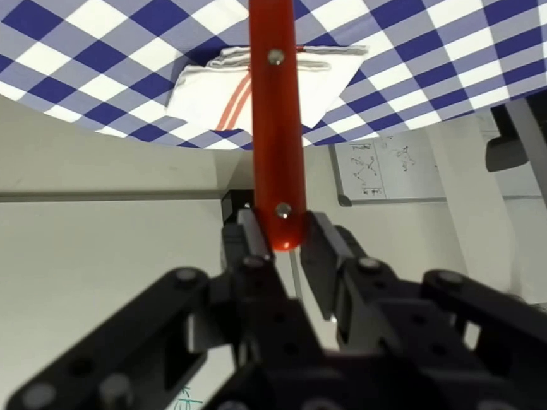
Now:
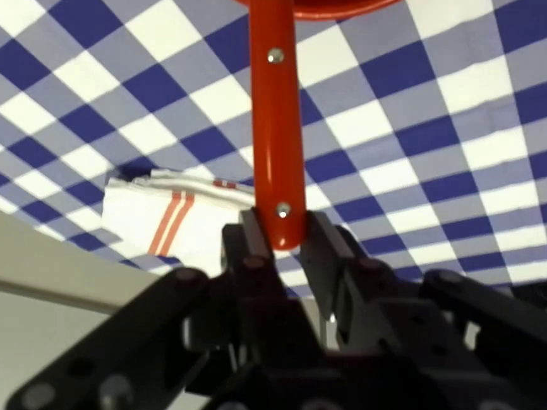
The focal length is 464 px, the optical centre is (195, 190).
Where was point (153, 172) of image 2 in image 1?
[223, 51]
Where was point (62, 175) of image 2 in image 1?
[129, 73]
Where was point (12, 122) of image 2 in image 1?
[81, 29]
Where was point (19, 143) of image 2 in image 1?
[88, 50]
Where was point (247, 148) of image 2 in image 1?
[320, 9]
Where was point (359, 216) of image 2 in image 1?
[417, 52]
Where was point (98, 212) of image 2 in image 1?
[164, 102]
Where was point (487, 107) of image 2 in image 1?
out of view
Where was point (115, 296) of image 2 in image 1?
[143, 181]
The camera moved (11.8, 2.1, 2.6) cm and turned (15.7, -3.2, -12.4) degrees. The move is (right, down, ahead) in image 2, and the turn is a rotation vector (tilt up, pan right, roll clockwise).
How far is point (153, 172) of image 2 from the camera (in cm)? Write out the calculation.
In image 1: (223, 51)
Lens distortion: small
Without the rotation = (223, 51) rotated by (-15.7, 3.2, 12.4) degrees = (262, 192)
Shift in x = 262 - 153 = 109 px
Pixels from centre = 262 - 195 = 67 px
Depth = (focal length * move right - pixels from centre * move ahead) / shift = (464 * 11.8 - 67 * 2.6) / 109 = (5475.2 - 174.2) / 109 = 5301 / 109 = 48.6 cm
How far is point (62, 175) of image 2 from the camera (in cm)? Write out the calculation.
In image 1: (129, 73)
Lens distortion: small
Without the rotation = (129, 73) rotated by (-15.7, 3.2, 12.4) degrees = (169, 194)
Shift in x = 169 - 62 = 107 px
Pixels from centre = 169 - 195 = -26 px
Depth = (focal length * move right - pixels from centre * move ahead) / shift = (464 * 11.8 - (-26) * 2.6) / 107 = (5475.2 - (-67.6)) / 107 = 5542.8 / 107 = 51.8 cm
